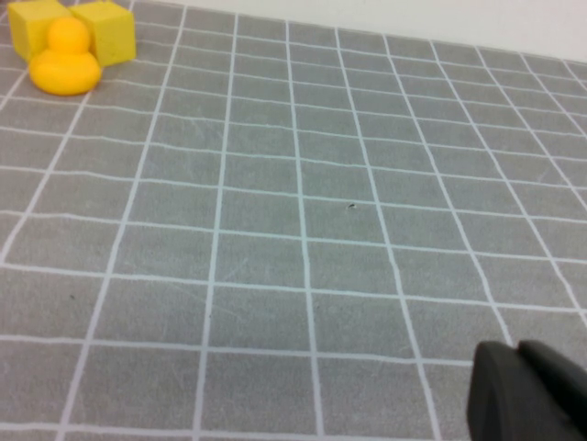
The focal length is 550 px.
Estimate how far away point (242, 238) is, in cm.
31.4
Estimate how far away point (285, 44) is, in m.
0.527
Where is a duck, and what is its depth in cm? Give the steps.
Position in the image: (64, 71)
Edge pixels: (51, 94), (87, 29)
Size in the image = √((87 - 51)² + (94 - 29)²) = 74 px
Real size ≈ 5.4 cm
Depth = focal length · real size / size in the image = 550 · 5.4 / 74 = 40.1 cm
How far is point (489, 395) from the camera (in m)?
0.103
